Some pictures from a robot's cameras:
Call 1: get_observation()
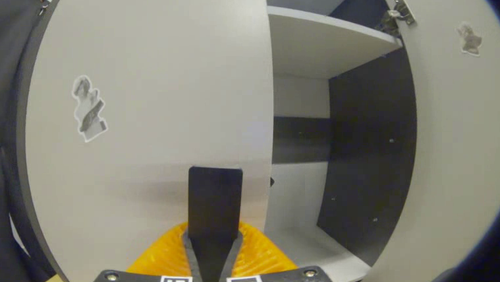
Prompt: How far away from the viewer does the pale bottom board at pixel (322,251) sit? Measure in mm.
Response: 419

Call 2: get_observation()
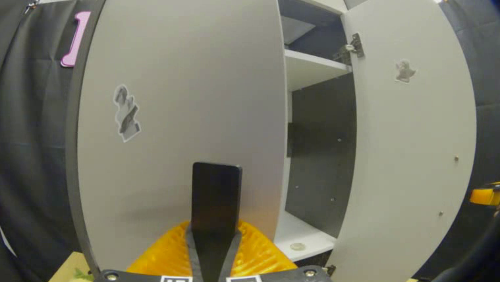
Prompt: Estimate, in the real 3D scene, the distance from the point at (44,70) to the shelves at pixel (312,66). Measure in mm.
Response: 978

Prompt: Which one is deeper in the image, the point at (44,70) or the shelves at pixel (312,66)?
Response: point at (44,70)

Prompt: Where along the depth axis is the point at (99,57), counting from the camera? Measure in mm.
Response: 207

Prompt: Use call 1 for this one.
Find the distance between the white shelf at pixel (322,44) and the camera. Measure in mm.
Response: 277

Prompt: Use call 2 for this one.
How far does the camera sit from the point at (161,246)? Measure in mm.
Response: 104

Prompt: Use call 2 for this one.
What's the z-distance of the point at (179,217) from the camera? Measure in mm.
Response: 191

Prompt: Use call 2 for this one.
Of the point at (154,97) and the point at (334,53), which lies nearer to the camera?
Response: point at (154,97)

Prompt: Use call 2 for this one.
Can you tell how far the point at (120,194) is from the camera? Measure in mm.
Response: 207

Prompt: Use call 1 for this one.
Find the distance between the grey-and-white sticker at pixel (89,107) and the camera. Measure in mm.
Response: 148

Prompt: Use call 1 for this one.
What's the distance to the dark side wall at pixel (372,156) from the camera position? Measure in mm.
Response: 348

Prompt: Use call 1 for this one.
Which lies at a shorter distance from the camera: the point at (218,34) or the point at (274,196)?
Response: point at (218,34)

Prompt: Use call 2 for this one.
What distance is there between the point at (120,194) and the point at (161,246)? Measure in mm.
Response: 144

